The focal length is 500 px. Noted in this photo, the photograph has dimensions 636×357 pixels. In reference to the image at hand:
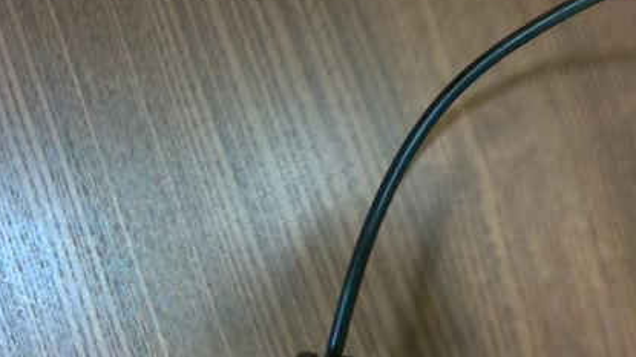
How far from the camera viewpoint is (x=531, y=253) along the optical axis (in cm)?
13.4

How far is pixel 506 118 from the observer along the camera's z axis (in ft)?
0.454

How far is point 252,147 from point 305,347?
2.19 inches

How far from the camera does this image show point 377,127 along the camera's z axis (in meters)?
0.138

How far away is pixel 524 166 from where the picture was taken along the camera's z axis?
137mm

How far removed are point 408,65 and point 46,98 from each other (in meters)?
0.100

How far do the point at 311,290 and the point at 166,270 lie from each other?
1.55 inches

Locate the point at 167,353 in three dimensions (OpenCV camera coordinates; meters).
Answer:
(-0.040, 0.047, 0.130)

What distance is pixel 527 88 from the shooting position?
140mm

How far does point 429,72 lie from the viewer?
0.140 m

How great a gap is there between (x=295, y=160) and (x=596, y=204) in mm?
85

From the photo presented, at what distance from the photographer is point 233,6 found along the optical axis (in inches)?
5.59

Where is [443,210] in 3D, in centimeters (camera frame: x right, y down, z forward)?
(3.4, 0.9, 13.5)

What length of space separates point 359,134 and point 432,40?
0.111ft

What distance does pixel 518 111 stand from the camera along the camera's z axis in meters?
0.139

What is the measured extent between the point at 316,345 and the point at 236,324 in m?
0.022

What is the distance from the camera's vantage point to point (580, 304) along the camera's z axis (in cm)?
13.2

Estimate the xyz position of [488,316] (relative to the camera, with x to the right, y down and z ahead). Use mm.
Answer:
(46, 38, 132)
